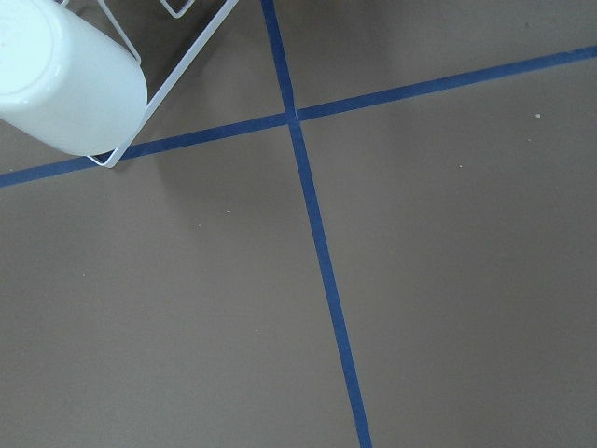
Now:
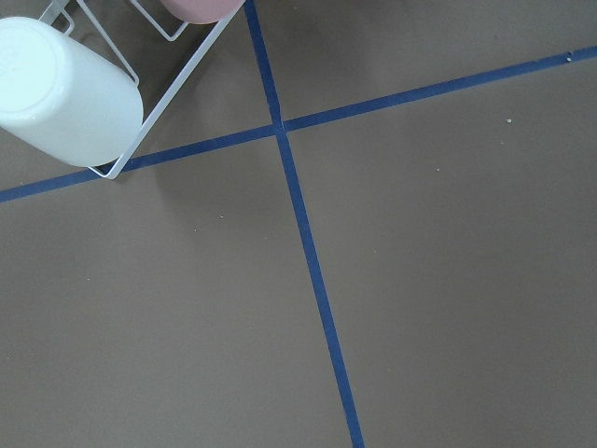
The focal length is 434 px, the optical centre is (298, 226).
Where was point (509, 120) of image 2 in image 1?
[538, 115]
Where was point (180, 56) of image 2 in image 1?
[187, 34]
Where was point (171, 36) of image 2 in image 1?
[177, 13]
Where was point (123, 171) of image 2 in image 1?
[122, 159]
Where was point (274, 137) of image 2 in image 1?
[287, 127]
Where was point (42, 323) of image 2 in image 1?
[33, 320]
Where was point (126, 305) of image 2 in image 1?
[124, 303]
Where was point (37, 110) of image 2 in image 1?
[29, 92]
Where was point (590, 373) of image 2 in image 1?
out of view
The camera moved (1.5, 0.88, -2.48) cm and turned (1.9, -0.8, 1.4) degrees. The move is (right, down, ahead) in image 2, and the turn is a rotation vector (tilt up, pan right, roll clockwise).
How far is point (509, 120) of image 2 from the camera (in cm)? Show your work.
In image 1: (538, 115)
Lens distortion: small
Without the rotation = (538, 115) rotated by (-1.9, 0.8, -1.4) degrees = (541, 124)
Shift in x = 541 - 509 = 32 px
Pixels from centre = 541 - 298 = 243 px
Depth = (focal length · move right - pixels from centre · move ahead) / shift = (434 · 1.5 - 243 · (-2.48)) / 32 = (651 - (-602.64)) / 32 = 1253.64 / 32 = 39.2 cm
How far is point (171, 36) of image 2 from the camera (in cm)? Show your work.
In image 1: (177, 13)
Lens distortion: small
Without the rotation = (177, 13) rotated by (-1.9, 0.8, -1.4) degrees = (180, 34)
Shift in x = 180 - 171 = 9 px, too small to triangulate
Depth by eye ≈ 38.0 cm
